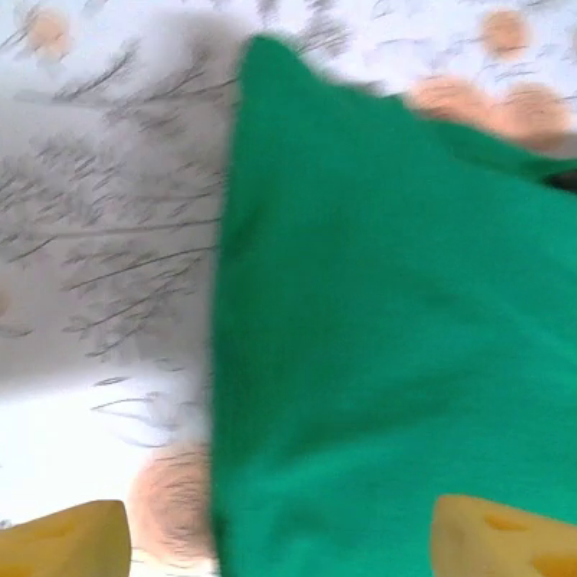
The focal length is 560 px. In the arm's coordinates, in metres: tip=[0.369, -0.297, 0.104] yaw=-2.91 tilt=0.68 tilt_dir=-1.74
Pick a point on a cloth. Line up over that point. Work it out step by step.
Cloth: at (438, 346)
Going straight down, the gripper lands at: (209, 479)
Error right in the image: about 0.061 m
Error up in the image: about 0.035 m
Image right, in the arm's axes = (cos(yaw), sin(yaw)) = (cos(-2.91), sin(-2.91)) = (-0.973, -0.230)
Image up, in the arm's axes = (-sin(yaw), cos(yaw)) = (0.230, -0.973)
Move = error right * image right + error up * image up = 0.061 * (-0.973, -0.230) + 0.035 * (0.230, -0.973) = (-0.051, -0.048) m
Target = tip + move = (0.369, -0.297) + (-0.051, -0.048) = (0.318, -0.345) m
Distance to move = sqrt((-0.051)^2 + (-0.048)^2) = 0.070 m
Lined up already (within 0.02 m)? 0.070 >= 0.02, so no
